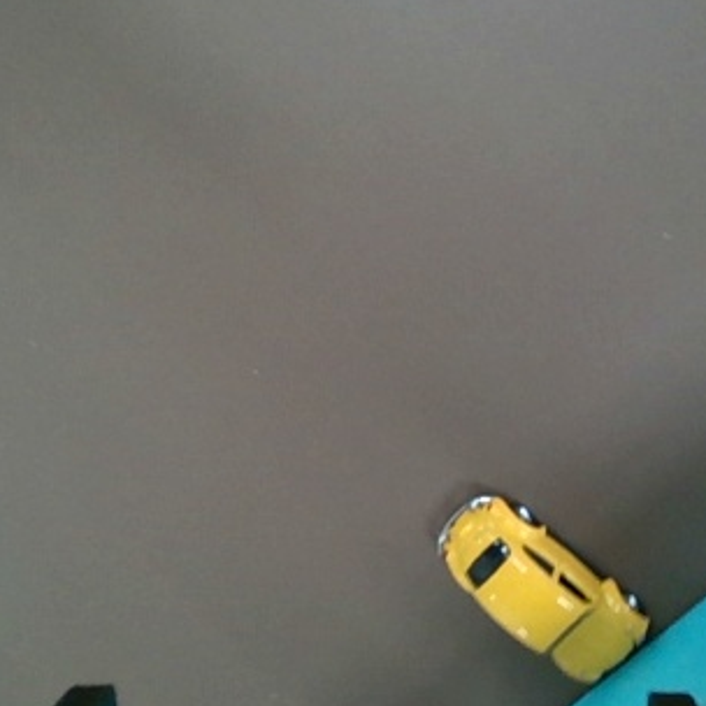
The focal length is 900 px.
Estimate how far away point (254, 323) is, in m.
0.436
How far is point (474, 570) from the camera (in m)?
0.420
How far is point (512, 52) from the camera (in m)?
0.389
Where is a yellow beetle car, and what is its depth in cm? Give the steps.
Location: (544, 595)
Edges: (454, 518), (624, 658)
Size in pixels = √((624 − 454)² + (658 − 518)²) = 220 px
Physical size ≈ 10.6 cm
Depth = focal length × physical size / size in pixels = 900 × 10.6 / 220 = 43.4 cm
